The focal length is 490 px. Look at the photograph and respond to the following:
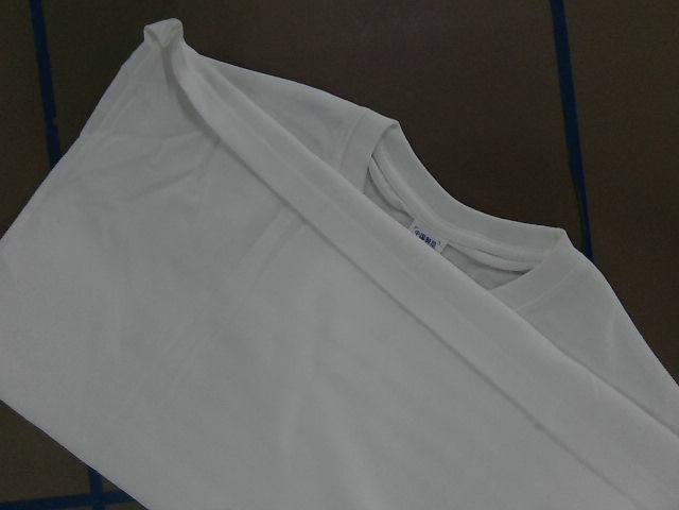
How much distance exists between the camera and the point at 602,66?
0.367 metres

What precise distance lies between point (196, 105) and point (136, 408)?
0.232m

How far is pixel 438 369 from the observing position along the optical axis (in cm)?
36.9

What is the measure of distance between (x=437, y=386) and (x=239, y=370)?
0.492 feet

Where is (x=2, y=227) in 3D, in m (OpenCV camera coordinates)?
(-0.260, -0.020, 0.376)

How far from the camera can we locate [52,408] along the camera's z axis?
0.367 meters

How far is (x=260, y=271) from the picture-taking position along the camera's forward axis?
370mm

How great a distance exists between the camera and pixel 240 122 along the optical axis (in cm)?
36.8

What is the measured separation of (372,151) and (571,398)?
235 millimetres

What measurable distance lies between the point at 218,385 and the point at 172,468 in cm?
7.1

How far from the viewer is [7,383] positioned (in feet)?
1.201

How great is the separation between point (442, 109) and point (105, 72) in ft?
0.846

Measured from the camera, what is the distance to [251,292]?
1.215 ft

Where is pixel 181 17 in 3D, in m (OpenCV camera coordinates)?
(-0.120, -0.179, 0.372)

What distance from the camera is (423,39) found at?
0.370 m

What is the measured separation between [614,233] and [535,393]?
0.440 feet

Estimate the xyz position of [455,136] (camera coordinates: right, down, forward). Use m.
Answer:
(0.087, -0.088, 0.370)

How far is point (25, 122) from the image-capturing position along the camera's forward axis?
374 mm
